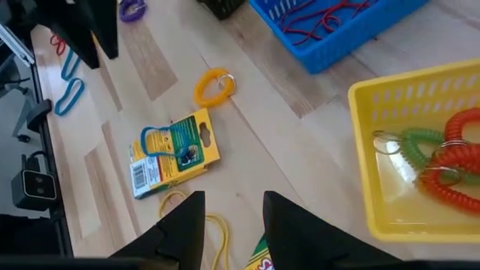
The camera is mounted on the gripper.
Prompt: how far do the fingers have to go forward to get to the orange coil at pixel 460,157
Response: ~8.1 cm

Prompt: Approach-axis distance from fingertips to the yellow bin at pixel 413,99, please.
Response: ~11.4 cm

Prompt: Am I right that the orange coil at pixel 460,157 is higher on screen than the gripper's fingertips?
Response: yes

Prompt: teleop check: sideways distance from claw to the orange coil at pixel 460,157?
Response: 16.4 cm right

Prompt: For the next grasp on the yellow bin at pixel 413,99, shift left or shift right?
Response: right

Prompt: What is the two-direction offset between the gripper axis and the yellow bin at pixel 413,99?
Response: 14.5 cm right, 2.2 cm up

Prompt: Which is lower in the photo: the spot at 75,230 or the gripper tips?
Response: the spot at 75,230

